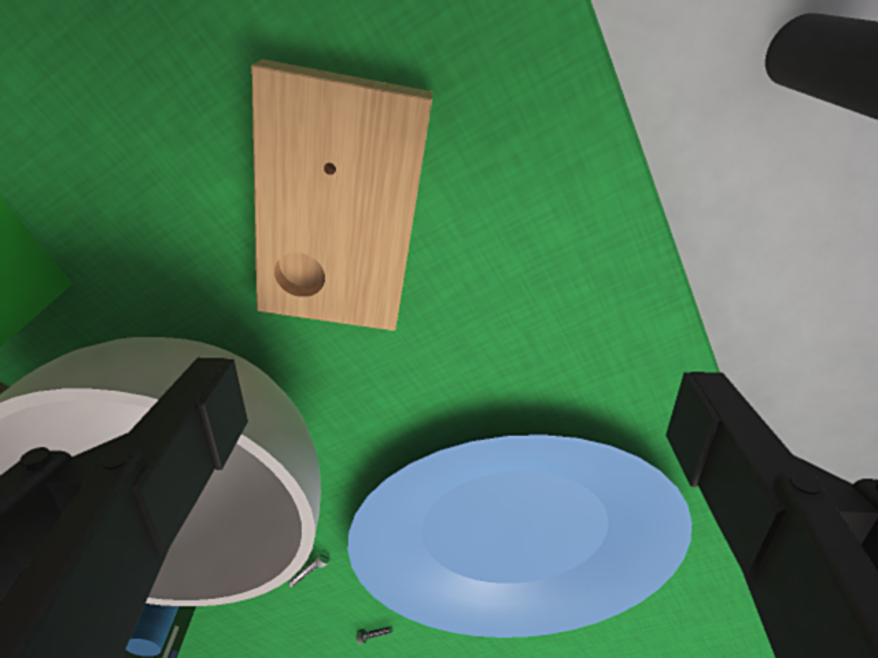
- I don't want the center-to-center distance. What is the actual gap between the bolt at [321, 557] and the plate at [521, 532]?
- roughly 23 millimetres
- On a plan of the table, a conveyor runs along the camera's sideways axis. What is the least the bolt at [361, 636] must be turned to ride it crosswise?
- roughly 65 deg
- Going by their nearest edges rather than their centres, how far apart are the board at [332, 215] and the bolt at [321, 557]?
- roughly 182 millimetres
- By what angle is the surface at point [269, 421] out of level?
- roughly 84 deg
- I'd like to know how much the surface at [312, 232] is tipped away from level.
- roughly 0 deg
